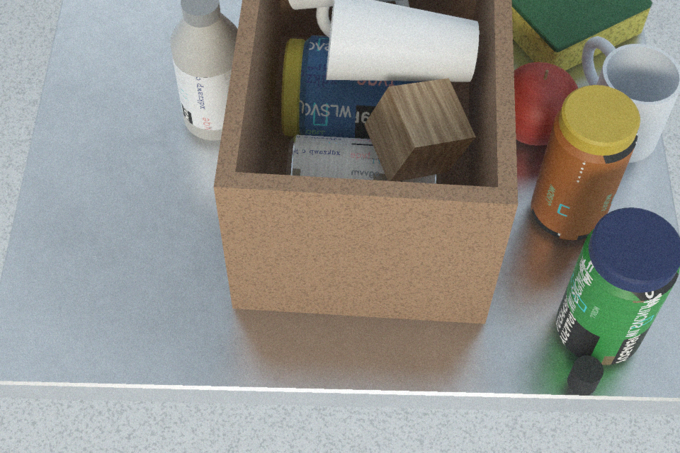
What distance is the cube seen at x=418, y=129 from the camera at, in inches? 30.7
How far from the camera would you say the point at x=120, y=214 is, in inches? 35.1
So how far away from us is the bottle seen at x=203, y=65 in this picture, in inches? 33.5
In this image, which is closer: the jar seen at x=618, y=284 or the sponge seen at x=574, y=26? jar
Quick check: how far is the sponge seen at x=574, y=26 from the bottle seen at x=203, y=65, in inches? 13.4
